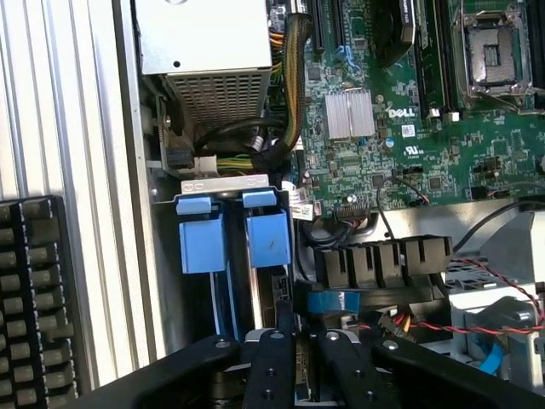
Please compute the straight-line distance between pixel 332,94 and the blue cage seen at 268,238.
19.1 centimeters
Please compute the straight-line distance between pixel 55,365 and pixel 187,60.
28.0 centimeters
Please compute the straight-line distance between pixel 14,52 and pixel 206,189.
28.9 centimeters
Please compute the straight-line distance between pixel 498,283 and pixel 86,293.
36.3 centimeters
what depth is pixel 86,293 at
31.9 centimeters
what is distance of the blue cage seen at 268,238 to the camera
17.4 centimeters
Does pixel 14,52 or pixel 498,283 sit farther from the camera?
pixel 14,52
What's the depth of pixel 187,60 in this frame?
16.1 centimeters
